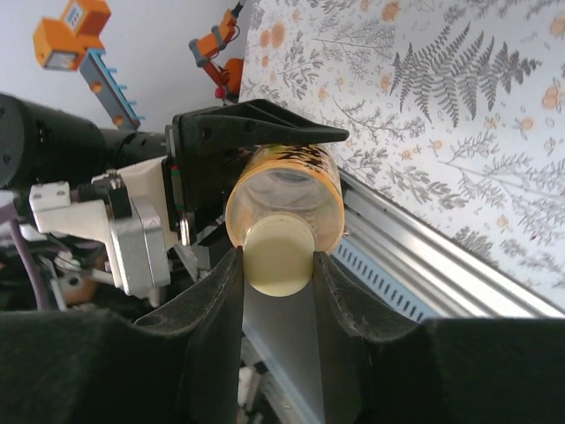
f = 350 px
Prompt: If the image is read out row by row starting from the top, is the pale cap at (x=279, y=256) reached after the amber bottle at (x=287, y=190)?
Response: yes

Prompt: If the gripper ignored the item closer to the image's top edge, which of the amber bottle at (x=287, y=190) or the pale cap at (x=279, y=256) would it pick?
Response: the pale cap

